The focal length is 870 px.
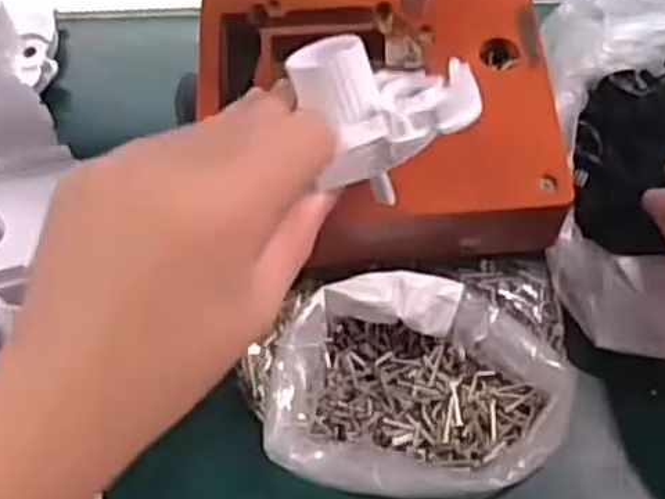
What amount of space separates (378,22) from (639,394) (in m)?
0.201

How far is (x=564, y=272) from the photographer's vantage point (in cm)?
38.0

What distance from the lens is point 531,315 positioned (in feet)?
1.244

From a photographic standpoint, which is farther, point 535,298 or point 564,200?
point 535,298

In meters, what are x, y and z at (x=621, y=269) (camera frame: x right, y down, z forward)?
(0.120, 0.008, 0.358)

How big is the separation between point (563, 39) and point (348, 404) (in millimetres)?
202

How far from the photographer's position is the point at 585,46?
0.412m

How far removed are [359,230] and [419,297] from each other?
39 millimetres

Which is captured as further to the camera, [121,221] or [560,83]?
[560,83]

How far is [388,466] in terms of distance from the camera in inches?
14.04

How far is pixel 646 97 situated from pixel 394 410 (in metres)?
0.193

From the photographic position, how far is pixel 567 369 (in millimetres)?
359

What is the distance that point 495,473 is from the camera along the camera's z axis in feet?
1.159

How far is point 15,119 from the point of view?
431mm

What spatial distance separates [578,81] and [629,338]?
0.125m

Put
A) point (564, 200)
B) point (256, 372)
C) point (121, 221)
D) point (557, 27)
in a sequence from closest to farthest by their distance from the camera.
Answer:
point (121, 221), point (564, 200), point (256, 372), point (557, 27)

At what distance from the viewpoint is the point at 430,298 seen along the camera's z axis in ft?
1.204

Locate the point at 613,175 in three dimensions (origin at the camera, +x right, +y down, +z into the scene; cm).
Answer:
(12.7, -3.3, 39.0)

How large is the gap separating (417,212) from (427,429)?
0.299 feet

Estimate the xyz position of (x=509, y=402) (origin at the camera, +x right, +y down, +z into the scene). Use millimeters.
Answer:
(75, 65, 369)

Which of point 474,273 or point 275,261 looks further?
point 474,273

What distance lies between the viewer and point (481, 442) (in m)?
0.365

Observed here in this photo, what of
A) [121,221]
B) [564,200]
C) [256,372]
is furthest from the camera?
[256,372]
